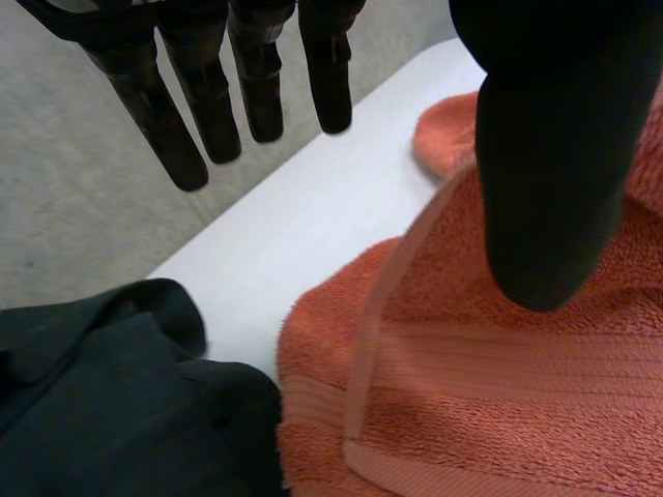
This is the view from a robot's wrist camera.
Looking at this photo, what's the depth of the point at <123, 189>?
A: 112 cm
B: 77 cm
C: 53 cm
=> C
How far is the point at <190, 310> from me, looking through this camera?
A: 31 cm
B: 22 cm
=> A
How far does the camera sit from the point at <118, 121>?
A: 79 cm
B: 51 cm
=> B
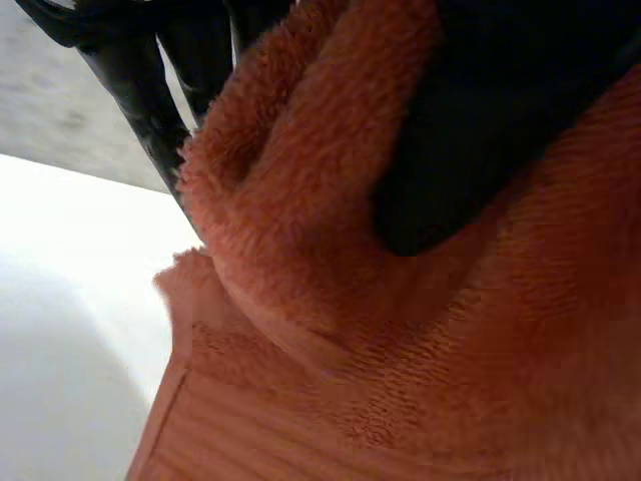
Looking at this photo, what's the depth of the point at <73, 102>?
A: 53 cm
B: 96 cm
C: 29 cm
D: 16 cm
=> A
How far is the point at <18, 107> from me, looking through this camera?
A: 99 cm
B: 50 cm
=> B
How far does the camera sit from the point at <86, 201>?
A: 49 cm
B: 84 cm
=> A
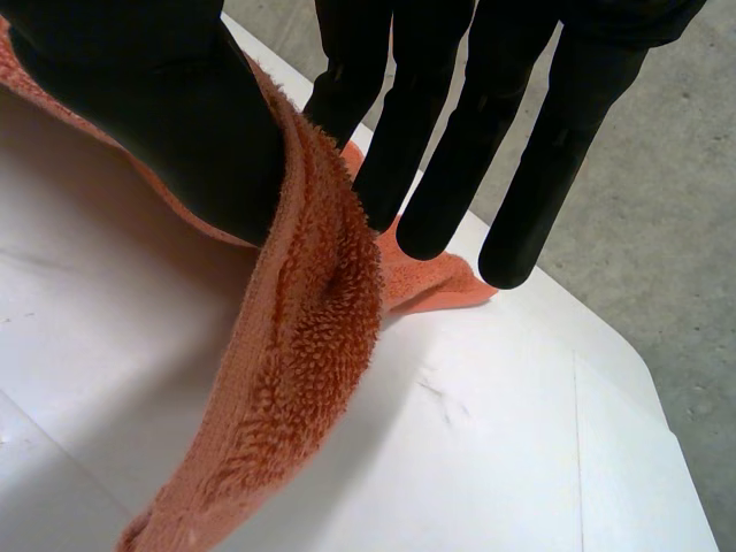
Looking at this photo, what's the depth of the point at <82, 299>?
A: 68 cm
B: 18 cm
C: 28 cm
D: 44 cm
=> B
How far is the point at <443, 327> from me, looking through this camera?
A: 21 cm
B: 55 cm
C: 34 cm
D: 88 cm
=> C
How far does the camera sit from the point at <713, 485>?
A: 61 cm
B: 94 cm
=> A
